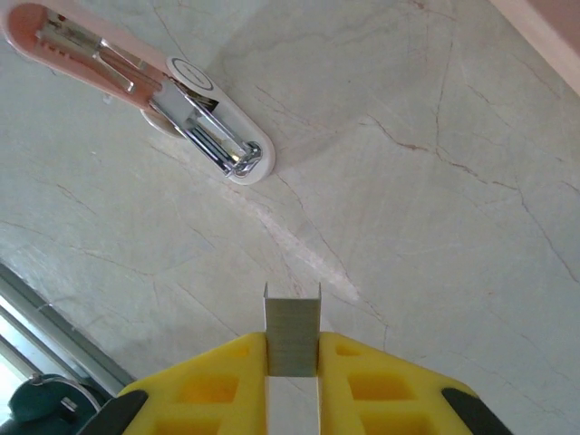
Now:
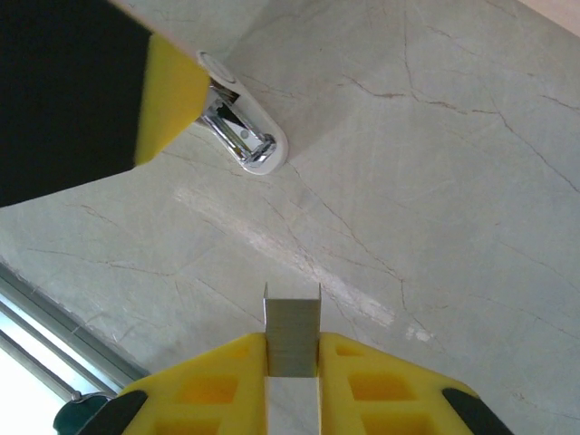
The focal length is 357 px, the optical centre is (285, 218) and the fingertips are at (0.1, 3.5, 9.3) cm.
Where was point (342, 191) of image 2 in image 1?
[344, 231]
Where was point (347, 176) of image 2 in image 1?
[352, 217]
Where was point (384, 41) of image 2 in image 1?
[419, 89]
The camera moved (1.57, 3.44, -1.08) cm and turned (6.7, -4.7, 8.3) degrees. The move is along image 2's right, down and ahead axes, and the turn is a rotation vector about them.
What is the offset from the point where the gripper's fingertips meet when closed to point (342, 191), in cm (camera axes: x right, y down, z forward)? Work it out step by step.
In image 1: (344, 231)
Lens distortion: small
Without the rotation = (344, 231) rotated by (-6.7, 4.7, -8.3) degrees = (380, 263)
Shift in y = 263 - 191 = 72 px
Pixels from centre = 263 - 218 = 45 px
Depth = (focal length * move down - pixels from centre * move ahead) / shift = (357 * 3.44 - 45 * (-1.08)) / 72 = (1228.08 - (-48.6)) / 72 = 1276.68 / 72 = 17.7 cm
Right of the camera = (x - centre x) * depth / focal length = (342 - 285) * 17.7 / 357 = 2.8 cm
Down from the camera = (y - centre y) * depth / focal length = (191 - 218) * 17.7 / 357 = -1.3 cm
From the fingertips = (right, down, depth) - fingertips = (2.8, -1.3, 17.7) - (0.1, 3.5, 9.3) = (2.7, -4.8, 8.4) cm
Would closing now pinch that exact spot? no
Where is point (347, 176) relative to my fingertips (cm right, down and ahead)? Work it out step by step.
In image 1: (352, 217)
Lens distortion: small
Without the rotation = (352, 217) rotated by (-6.7, 4.7, -8.3) degrees = (385, 247)
Shift in y = 247 - 176 = 71 px
Pixels from centre = 247 - 218 = 29 px
Depth = (focal length * move down - pixels from centre * move ahead) / shift = (357 * 3.44 - 29 * (-1.08)) / 71 = (1228.08 - (-31.32)) / 71 = 1259.4 / 71 = 17.7 cm
Right of the camera = (x - centre x) * depth / focal length = (347 - 285) * 17.7 / 357 = 3.1 cm
Down from the camera = (y - centre y) * depth / focal length = (176 - 218) * 17.7 / 357 = -2.1 cm
From the fingertips = (right, down, depth) - fingertips = (3.1, -2.1, 17.7) - (0.1, 3.5, 9.3) = (3.0, -5.6, 8.4) cm
Would closing now pinch that exact spot? no
